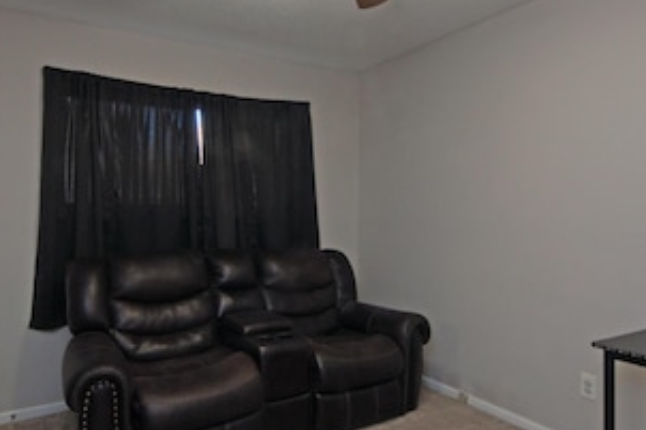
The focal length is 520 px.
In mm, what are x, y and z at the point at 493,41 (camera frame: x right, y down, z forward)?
(1064, -1104, 3282)

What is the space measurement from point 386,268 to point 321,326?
2.75ft

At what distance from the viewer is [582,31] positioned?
9.13 ft

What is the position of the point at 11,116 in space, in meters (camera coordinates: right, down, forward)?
(-1.94, -0.62, 3.18)

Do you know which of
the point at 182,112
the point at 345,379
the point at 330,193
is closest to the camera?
the point at 345,379

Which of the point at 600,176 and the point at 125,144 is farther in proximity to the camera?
the point at 125,144

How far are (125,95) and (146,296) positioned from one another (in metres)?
1.36

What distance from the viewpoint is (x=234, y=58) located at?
394 cm

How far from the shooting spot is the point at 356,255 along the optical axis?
4.63 m

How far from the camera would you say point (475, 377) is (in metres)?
3.48

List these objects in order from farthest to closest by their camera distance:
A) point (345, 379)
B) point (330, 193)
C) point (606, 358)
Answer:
point (330, 193)
point (345, 379)
point (606, 358)

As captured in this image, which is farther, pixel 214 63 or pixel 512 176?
pixel 214 63

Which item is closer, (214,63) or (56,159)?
(56,159)

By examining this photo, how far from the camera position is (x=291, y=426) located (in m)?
2.95

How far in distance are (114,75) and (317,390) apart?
95.5 inches

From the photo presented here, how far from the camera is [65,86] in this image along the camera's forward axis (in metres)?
3.27

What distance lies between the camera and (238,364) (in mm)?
2841

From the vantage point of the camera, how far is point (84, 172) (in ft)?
11.0

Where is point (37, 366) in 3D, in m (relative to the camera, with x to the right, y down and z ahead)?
(-1.81, 0.95, 3.31)

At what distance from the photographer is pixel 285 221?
4172mm

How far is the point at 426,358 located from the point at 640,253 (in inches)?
68.4

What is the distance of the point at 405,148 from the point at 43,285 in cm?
270

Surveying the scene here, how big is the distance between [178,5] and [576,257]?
267 cm
